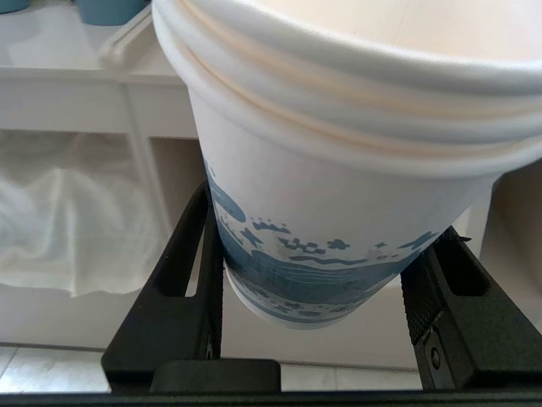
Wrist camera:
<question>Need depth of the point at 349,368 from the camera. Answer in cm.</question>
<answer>107cm</answer>
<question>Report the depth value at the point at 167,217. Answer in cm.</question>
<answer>69cm</answer>
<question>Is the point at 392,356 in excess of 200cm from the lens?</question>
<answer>no</answer>
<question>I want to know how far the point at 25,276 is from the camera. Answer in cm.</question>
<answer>84cm</answer>
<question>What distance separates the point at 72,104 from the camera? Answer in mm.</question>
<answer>540mm</answer>
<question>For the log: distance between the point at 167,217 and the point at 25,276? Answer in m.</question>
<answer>0.42m</answer>
